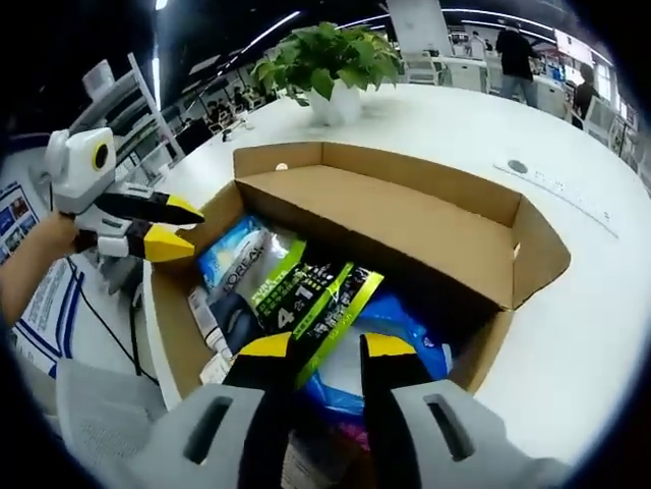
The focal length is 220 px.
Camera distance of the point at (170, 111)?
Approximately 408 centimetres.

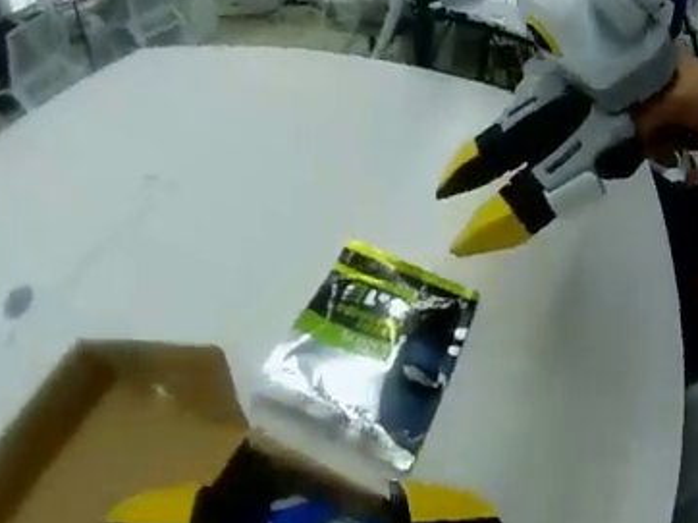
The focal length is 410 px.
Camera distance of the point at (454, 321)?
Approximately 30 centimetres.

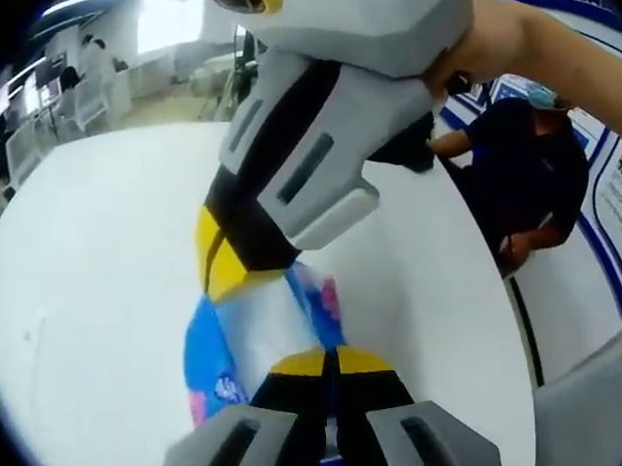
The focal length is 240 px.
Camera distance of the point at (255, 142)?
Approximately 9 centimetres.

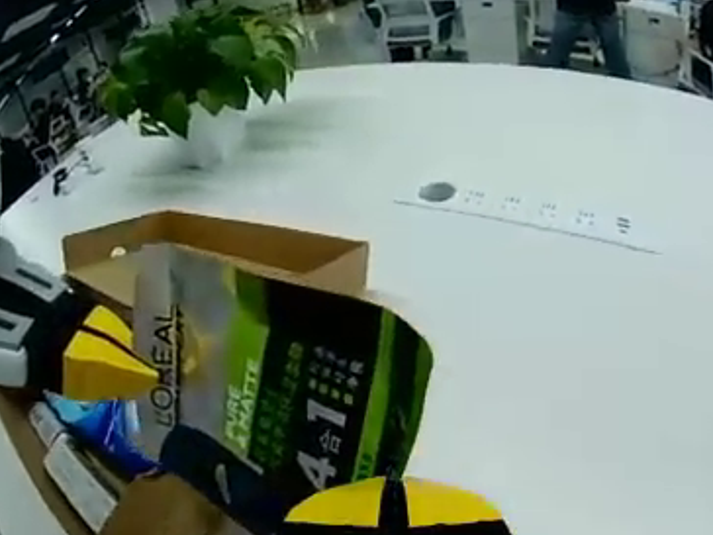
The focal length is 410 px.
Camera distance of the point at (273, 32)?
Approximately 62 centimetres.

